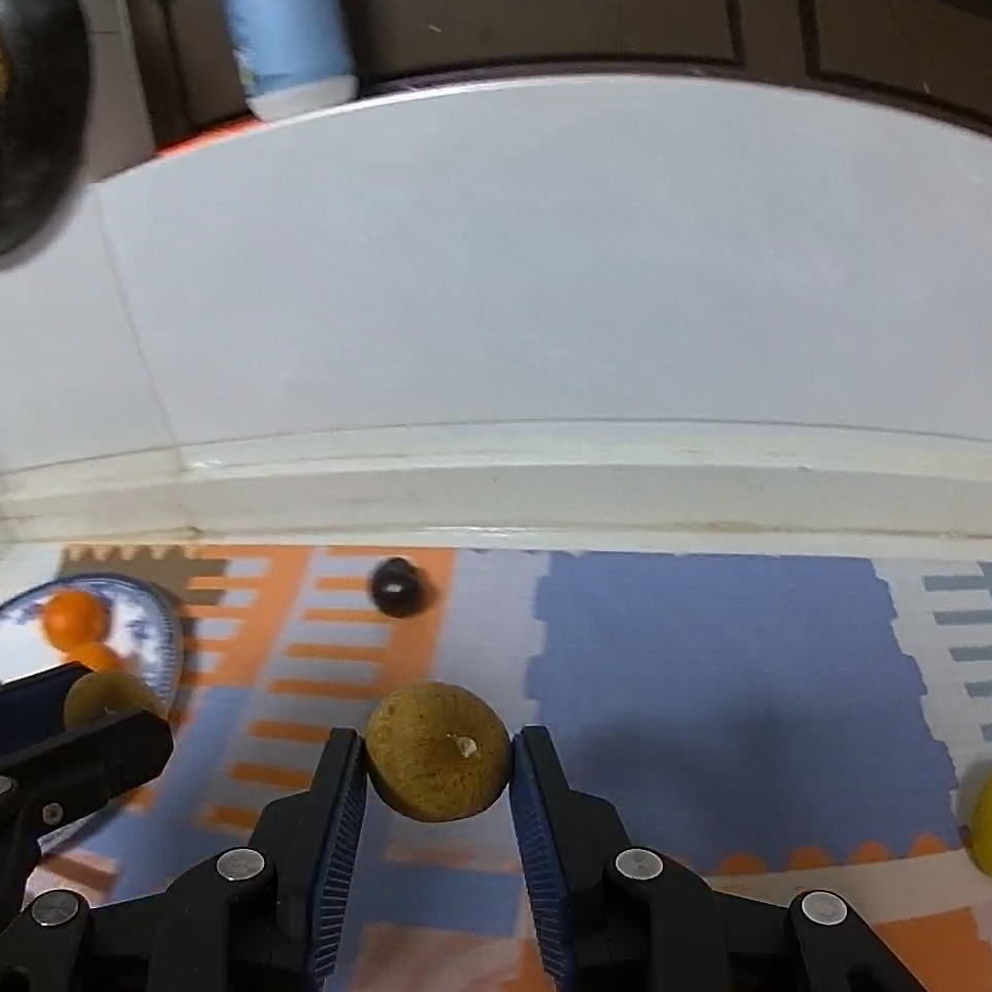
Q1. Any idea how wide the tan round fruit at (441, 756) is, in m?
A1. 0.027 m

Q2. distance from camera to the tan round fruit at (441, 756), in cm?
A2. 11.2 cm

